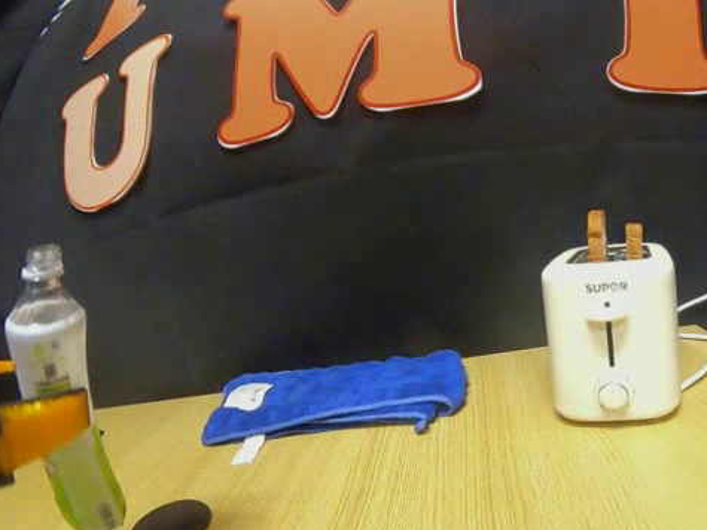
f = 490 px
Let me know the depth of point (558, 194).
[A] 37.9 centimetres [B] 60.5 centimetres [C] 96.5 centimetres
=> [B] 60.5 centimetres
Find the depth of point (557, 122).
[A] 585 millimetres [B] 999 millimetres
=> [A] 585 millimetres
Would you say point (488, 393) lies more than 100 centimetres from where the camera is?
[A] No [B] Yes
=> [A] No
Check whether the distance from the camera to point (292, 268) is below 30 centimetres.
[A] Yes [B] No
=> [B] No
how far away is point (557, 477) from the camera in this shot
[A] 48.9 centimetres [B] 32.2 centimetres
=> [B] 32.2 centimetres
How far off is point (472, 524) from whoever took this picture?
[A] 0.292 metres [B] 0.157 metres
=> [A] 0.292 metres
